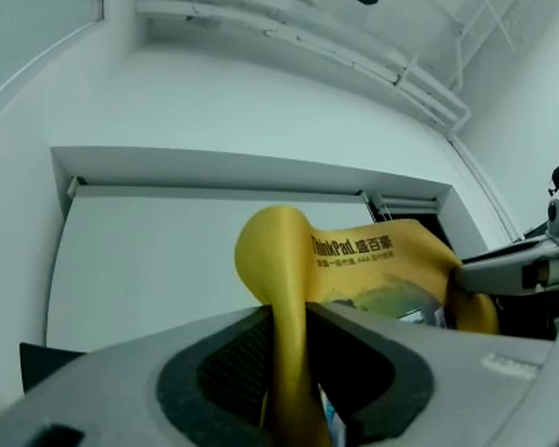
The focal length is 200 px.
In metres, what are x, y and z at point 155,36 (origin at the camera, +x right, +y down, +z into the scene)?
(-0.952, -1.405, 1.061)

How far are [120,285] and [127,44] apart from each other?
127.5cm

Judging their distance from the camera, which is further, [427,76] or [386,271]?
[427,76]

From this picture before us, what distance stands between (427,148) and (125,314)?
212.1 centimetres

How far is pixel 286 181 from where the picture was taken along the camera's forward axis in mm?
840

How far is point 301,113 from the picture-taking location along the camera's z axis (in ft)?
3.187

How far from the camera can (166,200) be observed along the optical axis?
2.179ft

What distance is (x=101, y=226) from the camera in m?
0.541

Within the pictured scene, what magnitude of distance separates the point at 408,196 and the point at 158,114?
1.432 m

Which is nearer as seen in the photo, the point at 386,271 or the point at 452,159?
the point at 386,271

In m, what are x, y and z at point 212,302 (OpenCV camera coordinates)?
(-0.193, 0.231, 0.568)

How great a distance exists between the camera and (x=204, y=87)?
2.733 feet

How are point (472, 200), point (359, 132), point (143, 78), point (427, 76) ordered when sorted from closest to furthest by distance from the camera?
1. point (143, 78)
2. point (359, 132)
3. point (472, 200)
4. point (427, 76)

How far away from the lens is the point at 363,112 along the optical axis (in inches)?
51.90

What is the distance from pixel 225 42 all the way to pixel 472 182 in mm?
2601

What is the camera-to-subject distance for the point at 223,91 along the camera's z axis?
0.864m

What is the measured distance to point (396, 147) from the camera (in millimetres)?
1170

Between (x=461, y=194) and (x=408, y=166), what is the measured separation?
62.0 centimetres

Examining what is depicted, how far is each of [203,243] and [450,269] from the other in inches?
24.81

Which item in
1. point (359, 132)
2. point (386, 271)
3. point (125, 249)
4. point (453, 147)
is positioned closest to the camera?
point (386, 271)

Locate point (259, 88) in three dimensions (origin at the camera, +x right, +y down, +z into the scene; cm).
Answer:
(-11.4, -73.2, 98.4)

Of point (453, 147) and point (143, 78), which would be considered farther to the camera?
point (453, 147)

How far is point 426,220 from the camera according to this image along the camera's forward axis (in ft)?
4.433
